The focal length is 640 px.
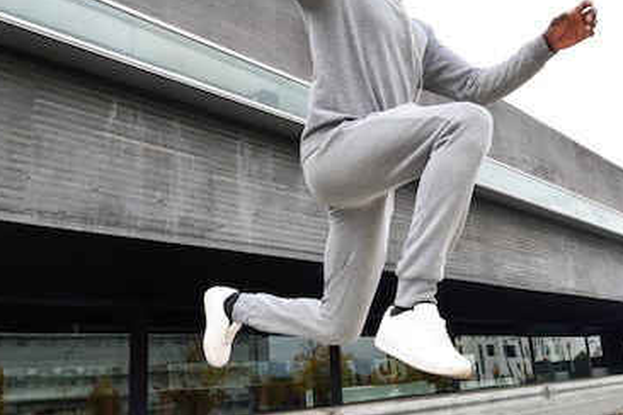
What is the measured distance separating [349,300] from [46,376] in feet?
38.0

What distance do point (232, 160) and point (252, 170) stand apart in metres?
0.40

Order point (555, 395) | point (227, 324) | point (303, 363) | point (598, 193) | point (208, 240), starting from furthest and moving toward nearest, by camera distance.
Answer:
point (598, 193) > point (303, 363) > point (555, 395) > point (208, 240) > point (227, 324)

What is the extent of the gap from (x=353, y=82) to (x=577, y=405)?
3.55 meters

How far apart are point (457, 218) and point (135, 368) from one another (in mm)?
12388

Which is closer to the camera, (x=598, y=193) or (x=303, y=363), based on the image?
(x=303, y=363)

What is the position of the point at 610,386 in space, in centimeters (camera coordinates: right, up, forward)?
(598, -357, 1310)

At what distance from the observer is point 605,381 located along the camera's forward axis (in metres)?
15.9

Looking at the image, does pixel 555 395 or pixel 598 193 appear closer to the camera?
pixel 555 395

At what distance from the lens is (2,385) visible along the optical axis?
11705 millimetres

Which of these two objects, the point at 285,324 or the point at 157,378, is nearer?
the point at 285,324

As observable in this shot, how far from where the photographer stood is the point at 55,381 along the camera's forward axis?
40.4ft

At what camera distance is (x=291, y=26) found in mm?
11431

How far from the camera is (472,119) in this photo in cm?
186

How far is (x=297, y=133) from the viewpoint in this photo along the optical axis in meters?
10.2

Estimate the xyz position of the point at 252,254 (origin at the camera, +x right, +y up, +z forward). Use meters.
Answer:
(-0.88, -0.69, 9.75)

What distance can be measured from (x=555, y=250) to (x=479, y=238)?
14.0 ft

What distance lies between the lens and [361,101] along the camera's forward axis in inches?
83.3

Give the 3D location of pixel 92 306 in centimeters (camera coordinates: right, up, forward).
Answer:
(-457, -206, 1367)

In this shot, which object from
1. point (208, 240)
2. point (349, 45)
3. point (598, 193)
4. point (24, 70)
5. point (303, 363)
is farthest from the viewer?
point (598, 193)

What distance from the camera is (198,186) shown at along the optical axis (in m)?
9.00

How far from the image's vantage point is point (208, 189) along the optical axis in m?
9.11

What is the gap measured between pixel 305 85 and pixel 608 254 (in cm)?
1458
